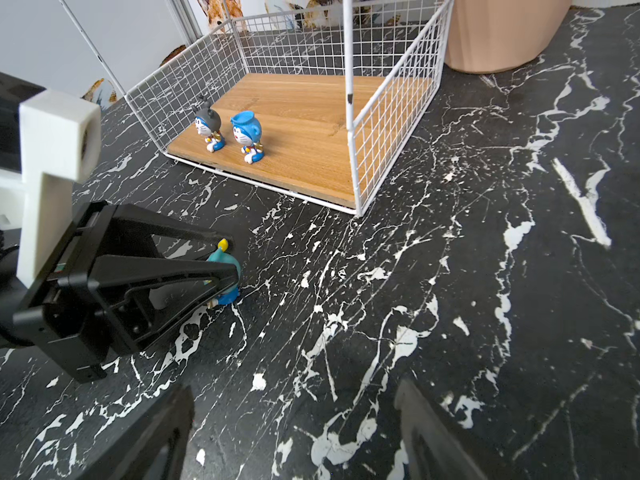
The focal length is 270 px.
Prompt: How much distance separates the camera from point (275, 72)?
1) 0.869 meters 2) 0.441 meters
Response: 2

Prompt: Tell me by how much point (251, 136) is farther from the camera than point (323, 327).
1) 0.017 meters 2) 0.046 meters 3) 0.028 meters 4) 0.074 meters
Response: 4

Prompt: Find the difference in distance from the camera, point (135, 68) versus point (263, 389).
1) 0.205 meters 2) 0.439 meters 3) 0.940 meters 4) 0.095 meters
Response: 2

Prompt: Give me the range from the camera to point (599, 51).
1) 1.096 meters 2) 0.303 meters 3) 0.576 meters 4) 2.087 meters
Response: 2

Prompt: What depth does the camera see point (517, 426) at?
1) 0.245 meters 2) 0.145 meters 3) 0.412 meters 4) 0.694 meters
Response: 2

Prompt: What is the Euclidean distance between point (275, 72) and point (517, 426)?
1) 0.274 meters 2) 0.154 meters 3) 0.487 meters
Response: 3

